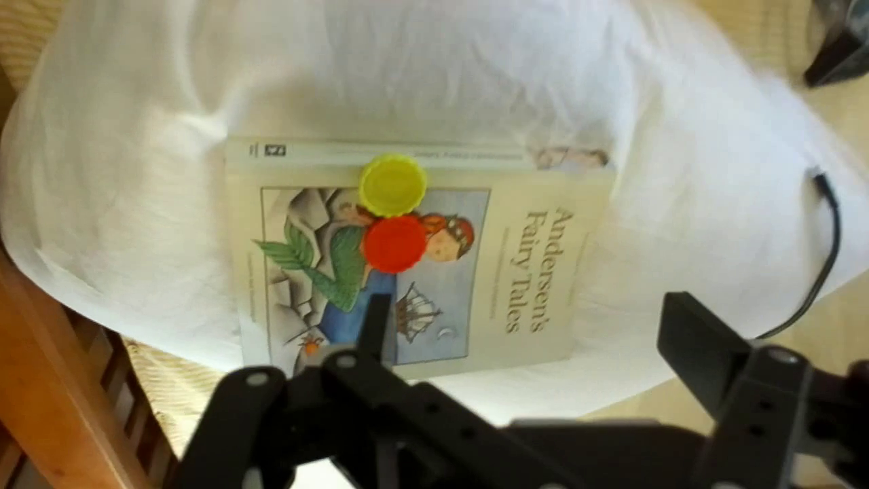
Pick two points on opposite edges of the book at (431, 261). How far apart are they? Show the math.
Actual size ≈ 19.5 cm
Edges: (233, 255), (581, 266)
Size in pixels = √((581 − 233)² + (266 − 255)²) = 348 px
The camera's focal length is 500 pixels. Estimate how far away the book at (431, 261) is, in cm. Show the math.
Depth = focal length × actual size / size in pixels = 500 × 19.5 / 348 = 28.0 cm
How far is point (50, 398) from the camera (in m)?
0.426
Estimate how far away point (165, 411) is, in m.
0.596
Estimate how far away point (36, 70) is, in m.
0.265
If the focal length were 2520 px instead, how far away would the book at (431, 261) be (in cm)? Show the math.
Depth = focal length × actual size / size in pixels = 2520 × 19.5 / 348 = 141.2 cm
